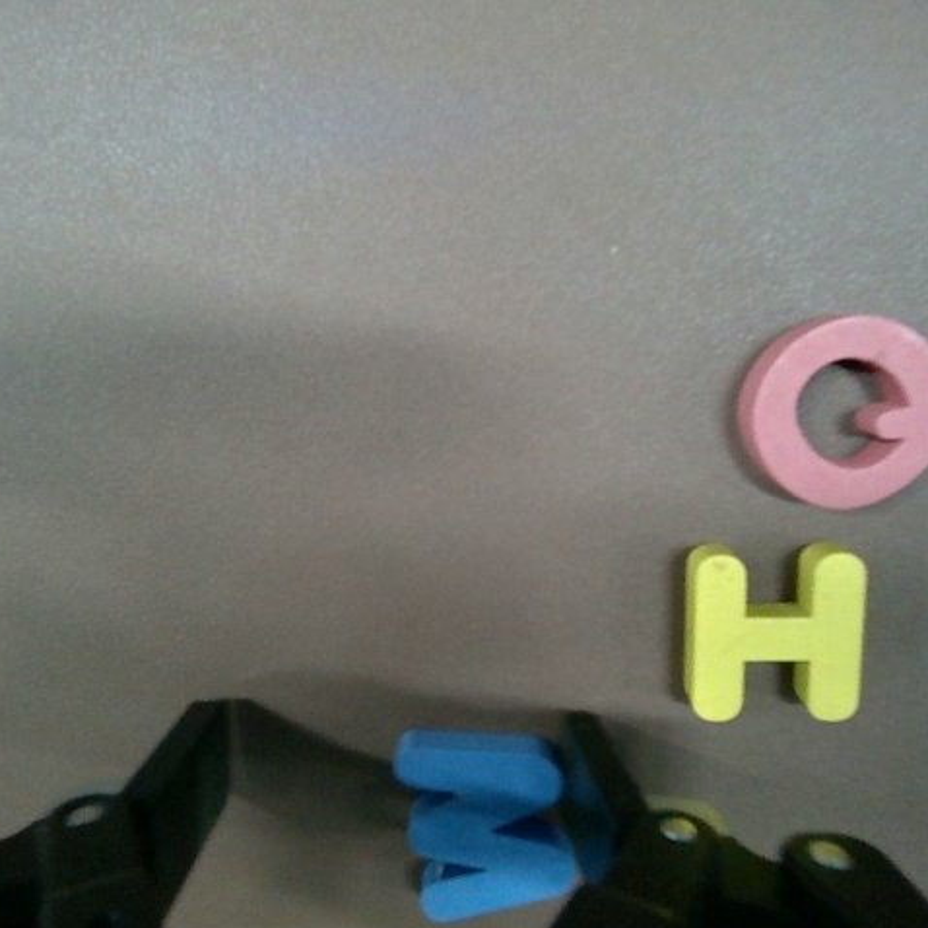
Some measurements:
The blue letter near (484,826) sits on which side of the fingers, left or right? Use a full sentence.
The side of the gripper that the blue letter near (484,826) is on is the right.
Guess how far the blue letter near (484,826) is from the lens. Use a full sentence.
The camera depth at the blue letter near (484,826) is 13.8 cm.
